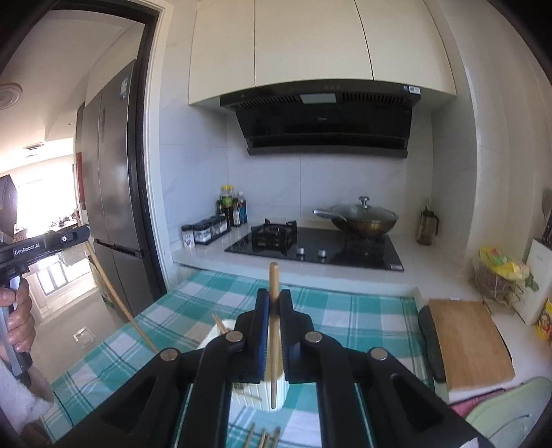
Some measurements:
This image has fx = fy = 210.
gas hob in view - True.
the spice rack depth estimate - 101.6 centimeters.
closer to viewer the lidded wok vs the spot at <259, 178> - The lidded wok.
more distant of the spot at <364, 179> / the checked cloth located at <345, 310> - The spot at <364, 179>.
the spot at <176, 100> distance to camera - 78.2 centimeters.
